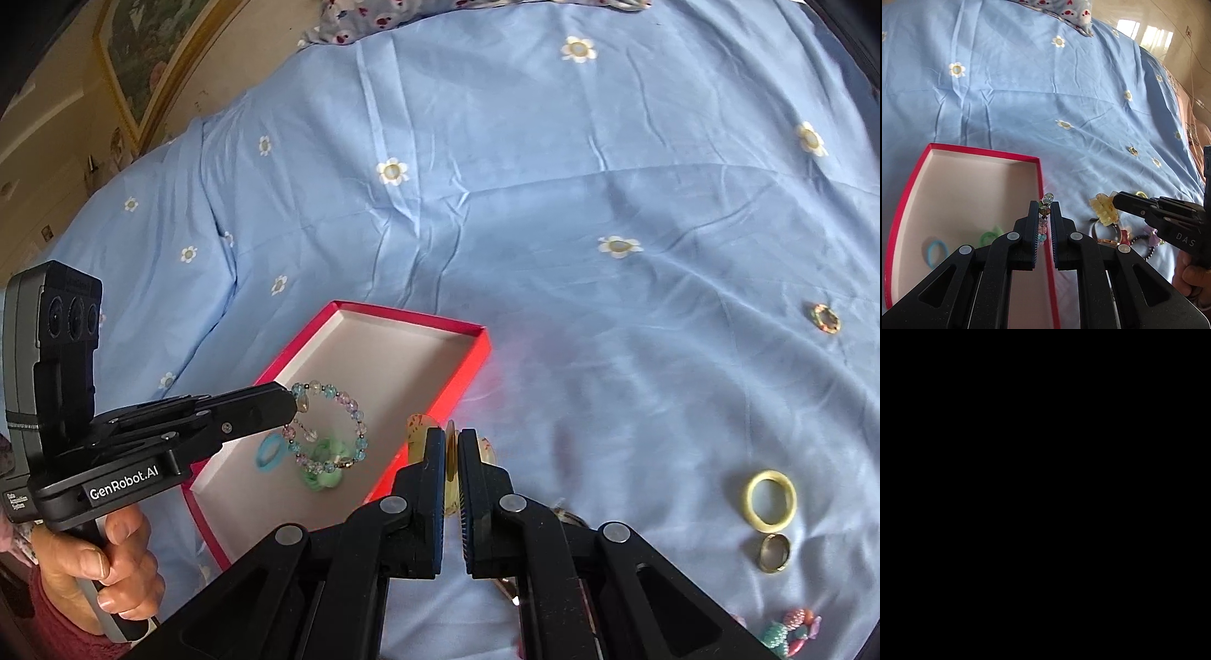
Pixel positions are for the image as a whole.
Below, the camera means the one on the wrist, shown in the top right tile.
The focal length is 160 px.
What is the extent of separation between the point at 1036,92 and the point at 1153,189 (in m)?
0.41

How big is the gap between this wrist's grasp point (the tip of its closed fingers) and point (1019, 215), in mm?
105

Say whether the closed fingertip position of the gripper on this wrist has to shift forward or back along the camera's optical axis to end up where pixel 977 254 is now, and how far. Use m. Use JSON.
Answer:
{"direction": "back", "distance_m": 0.063}

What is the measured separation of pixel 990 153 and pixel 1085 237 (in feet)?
0.74

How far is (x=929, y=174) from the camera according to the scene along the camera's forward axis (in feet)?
0.69

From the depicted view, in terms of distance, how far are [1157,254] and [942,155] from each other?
44.5 centimetres

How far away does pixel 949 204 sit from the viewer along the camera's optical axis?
192mm

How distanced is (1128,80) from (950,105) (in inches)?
24.91

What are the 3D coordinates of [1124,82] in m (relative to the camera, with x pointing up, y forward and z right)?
(0.314, 0.487, 0.298)

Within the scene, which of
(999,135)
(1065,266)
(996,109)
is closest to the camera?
(1065,266)

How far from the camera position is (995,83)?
362 mm

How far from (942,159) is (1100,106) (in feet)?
1.57

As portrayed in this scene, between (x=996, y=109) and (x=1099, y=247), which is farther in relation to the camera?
(x=996, y=109)

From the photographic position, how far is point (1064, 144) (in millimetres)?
350

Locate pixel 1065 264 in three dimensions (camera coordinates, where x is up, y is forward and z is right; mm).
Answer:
(-50, 66, 10)

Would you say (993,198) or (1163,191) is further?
(1163,191)

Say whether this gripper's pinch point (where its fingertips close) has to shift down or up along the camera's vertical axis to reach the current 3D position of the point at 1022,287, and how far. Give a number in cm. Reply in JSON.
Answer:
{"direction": "down", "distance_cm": 11.6}

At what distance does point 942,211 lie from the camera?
0.18 m

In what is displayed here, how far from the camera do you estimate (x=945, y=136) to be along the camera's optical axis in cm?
29.8

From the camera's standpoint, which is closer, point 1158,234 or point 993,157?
point 1158,234

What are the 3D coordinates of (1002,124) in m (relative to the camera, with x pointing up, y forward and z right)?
(0.093, 0.342, -0.101)

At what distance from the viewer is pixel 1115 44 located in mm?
444

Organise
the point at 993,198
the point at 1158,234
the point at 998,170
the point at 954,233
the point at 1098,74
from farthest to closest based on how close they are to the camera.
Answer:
the point at 1098,74 > the point at 998,170 > the point at 993,198 > the point at 954,233 > the point at 1158,234

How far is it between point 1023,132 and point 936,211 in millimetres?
237

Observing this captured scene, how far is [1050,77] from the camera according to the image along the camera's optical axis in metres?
0.42

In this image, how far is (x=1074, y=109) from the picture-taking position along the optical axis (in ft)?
1.44

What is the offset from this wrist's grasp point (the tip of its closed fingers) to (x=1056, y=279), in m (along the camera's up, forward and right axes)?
(-0.115, 0.035, 0.017)
